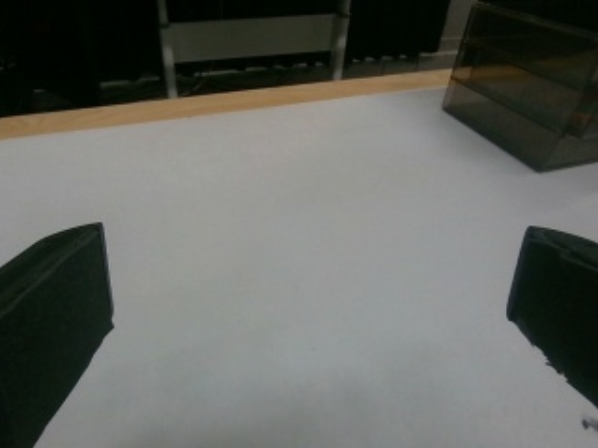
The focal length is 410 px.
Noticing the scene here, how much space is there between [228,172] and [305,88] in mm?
240

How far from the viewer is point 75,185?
29.3 centimetres

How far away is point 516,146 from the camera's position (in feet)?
1.20

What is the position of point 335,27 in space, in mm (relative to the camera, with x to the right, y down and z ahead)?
(158, -869, 1799)

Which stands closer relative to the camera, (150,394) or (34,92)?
(150,394)

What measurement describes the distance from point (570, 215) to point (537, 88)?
108 millimetres

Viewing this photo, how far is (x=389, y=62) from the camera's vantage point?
244.8 cm

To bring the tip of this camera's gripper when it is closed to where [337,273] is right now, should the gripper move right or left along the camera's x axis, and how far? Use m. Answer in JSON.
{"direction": "right", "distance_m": 0.021}

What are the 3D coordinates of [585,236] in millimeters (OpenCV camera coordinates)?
(195, 8, 289)

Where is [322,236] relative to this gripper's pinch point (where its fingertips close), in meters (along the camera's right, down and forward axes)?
(0.013, 0.000, 0.153)

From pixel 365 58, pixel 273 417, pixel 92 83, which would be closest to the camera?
pixel 273 417

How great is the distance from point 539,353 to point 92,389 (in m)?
0.21

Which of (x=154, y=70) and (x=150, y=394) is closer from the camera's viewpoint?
(x=150, y=394)

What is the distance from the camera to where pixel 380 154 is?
0.36 meters

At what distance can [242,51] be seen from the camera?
5.616 ft

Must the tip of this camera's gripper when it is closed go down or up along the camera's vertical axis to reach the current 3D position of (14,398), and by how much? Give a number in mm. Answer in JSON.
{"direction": "down", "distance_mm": 18}

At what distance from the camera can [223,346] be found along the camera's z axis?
198 mm

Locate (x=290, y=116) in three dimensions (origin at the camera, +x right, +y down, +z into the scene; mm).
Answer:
(-9, -106, 402)

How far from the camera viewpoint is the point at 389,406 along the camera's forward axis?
0.18 meters

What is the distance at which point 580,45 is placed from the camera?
0.30 m

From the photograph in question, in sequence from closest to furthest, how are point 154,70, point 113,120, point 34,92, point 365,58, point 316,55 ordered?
1. point 113,120
2. point 34,92
3. point 154,70
4. point 316,55
5. point 365,58

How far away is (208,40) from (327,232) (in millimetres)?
1592

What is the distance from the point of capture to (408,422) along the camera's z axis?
0.18m

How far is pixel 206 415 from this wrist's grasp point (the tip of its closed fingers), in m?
0.10

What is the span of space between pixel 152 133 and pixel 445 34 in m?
2.67

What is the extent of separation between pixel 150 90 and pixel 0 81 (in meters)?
0.65

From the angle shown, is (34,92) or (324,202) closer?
(324,202)
